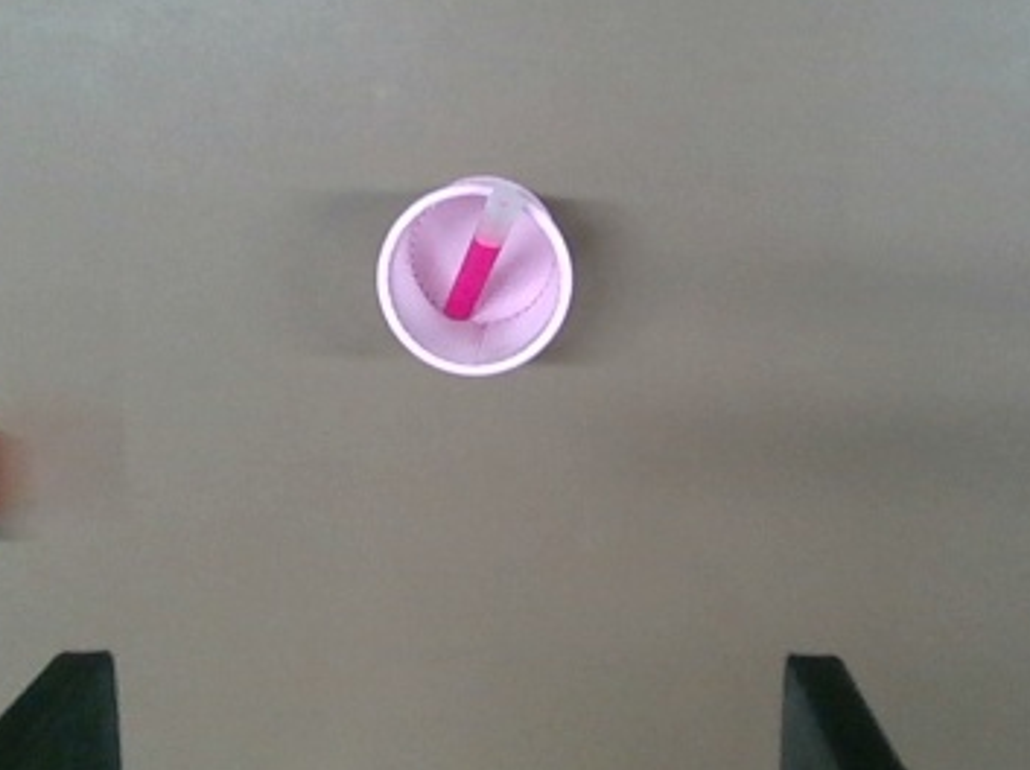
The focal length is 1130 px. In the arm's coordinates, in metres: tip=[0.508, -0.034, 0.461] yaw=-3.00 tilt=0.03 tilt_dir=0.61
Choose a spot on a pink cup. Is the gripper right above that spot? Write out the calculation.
Pink cup: at (494, 336)
Where the gripper would land: (522, 352)
Error right in the image ≈ -0.016 m
Error up in the image ≈ 0.001 m
Image right, in the arm's axes = (cos(yaw), sin(yaw)) = (cos(-3.00), sin(-3.00)) = (-0.990, -0.141)
Image up, in the arm's axes = (-sin(yaw), cos(yaw)) = (0.141, -0.990)
Move = error right · image right + error up · image up = -0.016 · (-0.990, -0.141) + 0.001 · (0.141, -0.990) = (0.016, 0.001) m
Target = tip + move = (0.508, -0.034) + (0.016, 0.001) = (0.524, -0.033) m
Distance to move = √(0.016² + 0.001²) = 0.016 m
Lined up (within 0.02 m)? 0.016 < 0.02, so yes
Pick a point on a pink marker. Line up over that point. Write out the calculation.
Pink marker: at (506, 205)
Where the gripper would land: (522, 352)
Error right in the image ≈ -0.007 m
Error up in the image ≈ 0.069 m
Image right, in the arm's axes = (cos(yaw), sin(yaw)) = (cos(-3.00), sin(-3.00)) = (-0.990, -0.141)
Image up, in the arm's axes = (-sin(yaw), cos(yaw)) = (0.141, -0.990)
Move = error right · image right + error up · image up = -0.007 · (-0.990, -0.141) + 0.069 · (0.141, -0.990) = (0.017, -0.067) m
Target = tip + move = (0.508, -0.034) + (0.017, -0.067) = (0.525, -0.101) m
Distance to move = √(0.017² + (-0.067)²) = 0.069 m
Already lined up (within 0.02 m)? 0.069 ≥ 0.02, so no
